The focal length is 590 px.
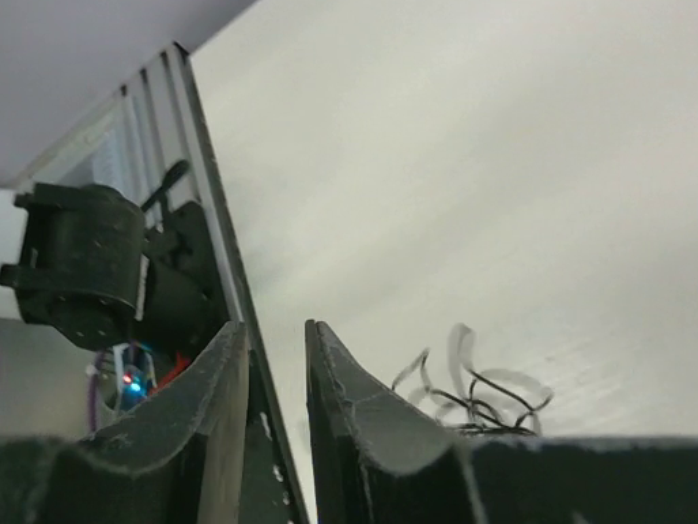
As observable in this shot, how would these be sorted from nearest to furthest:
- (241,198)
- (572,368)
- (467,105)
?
(572,368)
(467,105)
(241,198)

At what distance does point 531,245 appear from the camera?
1.106 ft

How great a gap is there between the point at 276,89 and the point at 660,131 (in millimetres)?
283

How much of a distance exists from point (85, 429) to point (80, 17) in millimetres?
383

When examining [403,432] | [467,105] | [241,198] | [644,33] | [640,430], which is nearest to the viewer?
[403,432]

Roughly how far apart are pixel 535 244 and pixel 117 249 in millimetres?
234

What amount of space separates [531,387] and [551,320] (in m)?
0.036

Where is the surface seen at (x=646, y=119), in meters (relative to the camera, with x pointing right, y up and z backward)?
(0.157, 0.076, -0.332)

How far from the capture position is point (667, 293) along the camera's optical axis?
0.975 ft

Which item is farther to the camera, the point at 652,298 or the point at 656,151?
the point at 656,151

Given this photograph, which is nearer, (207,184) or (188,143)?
(207,184)

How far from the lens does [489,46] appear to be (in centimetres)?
39.9

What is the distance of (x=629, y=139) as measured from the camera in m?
0.333

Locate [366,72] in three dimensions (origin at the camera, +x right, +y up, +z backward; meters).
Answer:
(0.012, 0.141, -0.443)

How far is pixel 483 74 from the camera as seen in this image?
39.2cm

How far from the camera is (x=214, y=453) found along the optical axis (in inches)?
2.99

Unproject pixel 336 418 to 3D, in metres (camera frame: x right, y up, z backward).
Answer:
(-0.002, -0.023, -0.085)

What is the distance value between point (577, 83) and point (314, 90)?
7.59 inches

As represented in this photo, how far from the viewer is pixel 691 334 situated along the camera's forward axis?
0.286 metres

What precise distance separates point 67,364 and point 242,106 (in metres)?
0.271

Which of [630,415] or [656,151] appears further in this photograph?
[656,151]

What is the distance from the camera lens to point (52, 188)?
320mm

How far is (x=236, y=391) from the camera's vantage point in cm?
10.4
